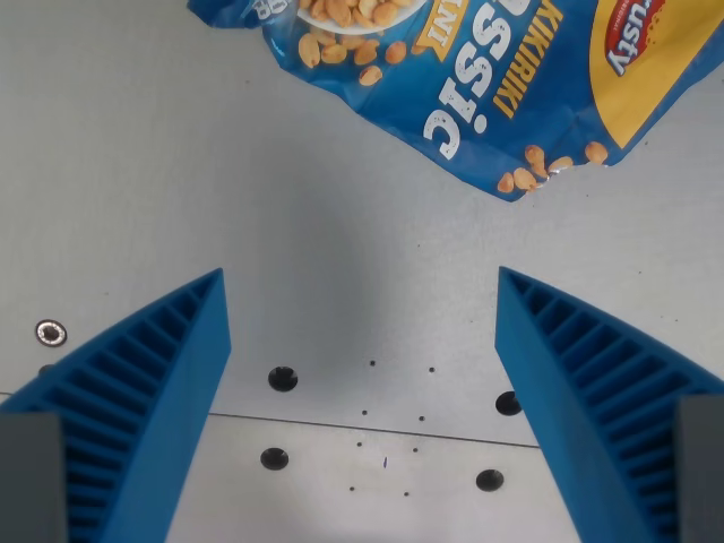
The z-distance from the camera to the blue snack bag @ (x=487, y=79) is 32 cm.
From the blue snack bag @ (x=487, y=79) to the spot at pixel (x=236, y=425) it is 25 cm.
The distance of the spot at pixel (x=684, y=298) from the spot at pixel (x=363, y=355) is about 19 cm.
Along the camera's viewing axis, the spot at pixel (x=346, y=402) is 42 cm out.
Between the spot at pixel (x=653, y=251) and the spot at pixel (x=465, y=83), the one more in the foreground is the spot at pixel (x=465, y=83).
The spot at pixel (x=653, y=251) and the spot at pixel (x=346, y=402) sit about 20 cm from each other.
